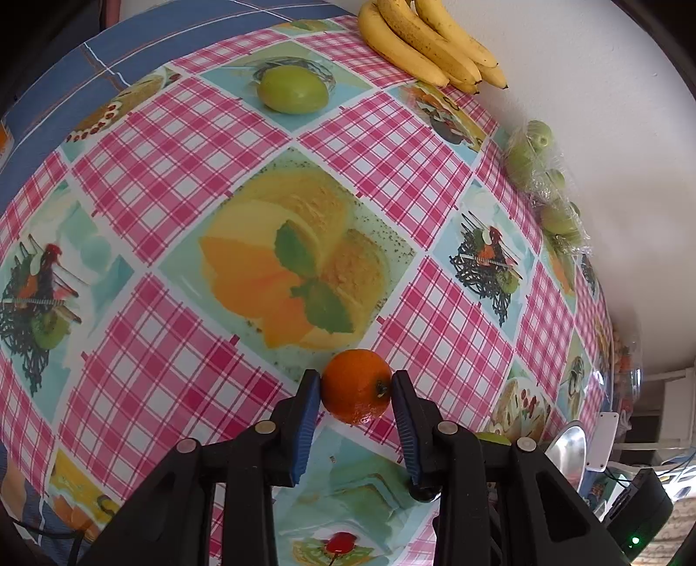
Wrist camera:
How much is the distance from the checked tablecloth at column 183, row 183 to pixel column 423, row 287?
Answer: 16.4 cm
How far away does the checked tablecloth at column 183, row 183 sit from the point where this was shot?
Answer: 11.9 cm
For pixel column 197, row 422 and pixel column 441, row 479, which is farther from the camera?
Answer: pixel column 197, row 422
